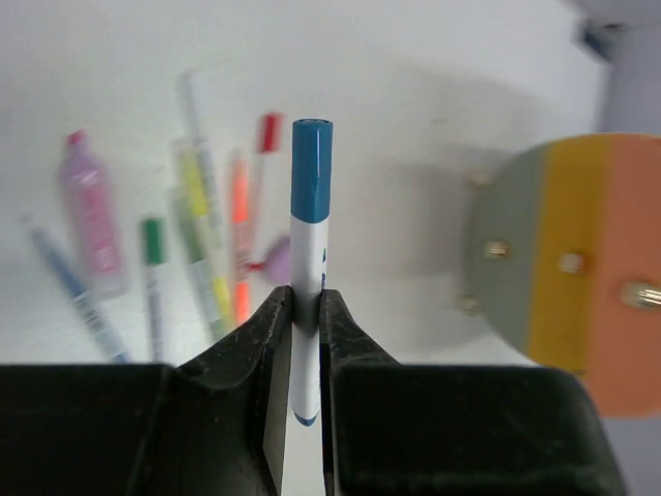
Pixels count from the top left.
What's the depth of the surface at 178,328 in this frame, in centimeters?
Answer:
Estimated at 29.8cm.
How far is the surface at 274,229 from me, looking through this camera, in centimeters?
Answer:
Its depth is about 33.3cm.
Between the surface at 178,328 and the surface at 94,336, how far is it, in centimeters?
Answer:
About 5.5cm apart.
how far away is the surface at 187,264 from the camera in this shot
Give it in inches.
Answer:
I'd estimate 11.6in.
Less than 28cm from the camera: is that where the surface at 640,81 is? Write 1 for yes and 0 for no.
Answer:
0
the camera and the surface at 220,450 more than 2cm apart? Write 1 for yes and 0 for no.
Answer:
1
